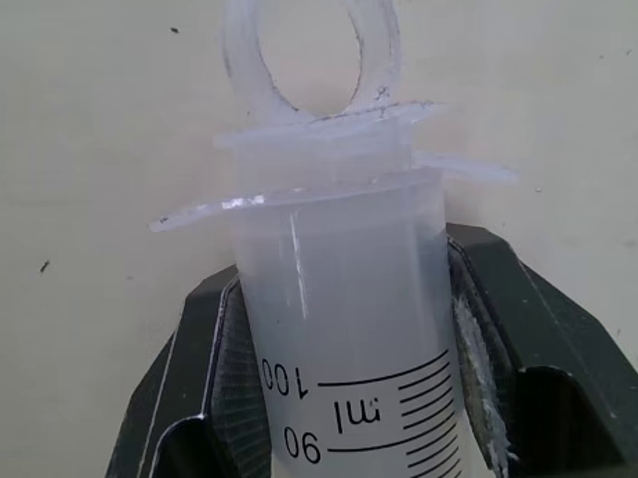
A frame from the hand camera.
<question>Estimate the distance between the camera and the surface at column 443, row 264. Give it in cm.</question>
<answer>8</answer>
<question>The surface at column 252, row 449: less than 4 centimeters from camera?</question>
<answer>no</answer>
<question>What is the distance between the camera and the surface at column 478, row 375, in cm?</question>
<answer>8</answer>
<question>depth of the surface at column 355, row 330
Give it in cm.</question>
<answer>8</answer>
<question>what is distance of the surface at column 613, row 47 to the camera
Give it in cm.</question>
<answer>10</answer>
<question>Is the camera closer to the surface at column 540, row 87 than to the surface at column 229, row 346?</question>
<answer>no</answer>
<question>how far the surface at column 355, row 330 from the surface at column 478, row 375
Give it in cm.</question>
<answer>2</answer>
